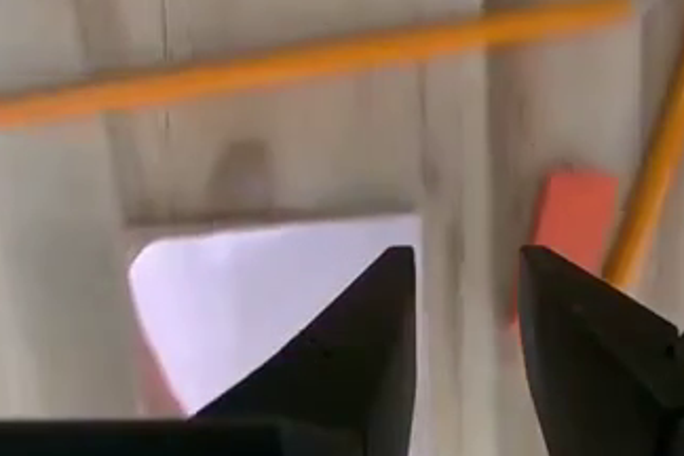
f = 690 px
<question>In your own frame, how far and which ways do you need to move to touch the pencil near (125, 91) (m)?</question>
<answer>0.079 left, 0.012 up, 0.063 forward</answer>
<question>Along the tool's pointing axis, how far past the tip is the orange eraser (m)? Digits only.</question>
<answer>0.079</answer>
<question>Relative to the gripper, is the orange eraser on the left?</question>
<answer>No</answer>
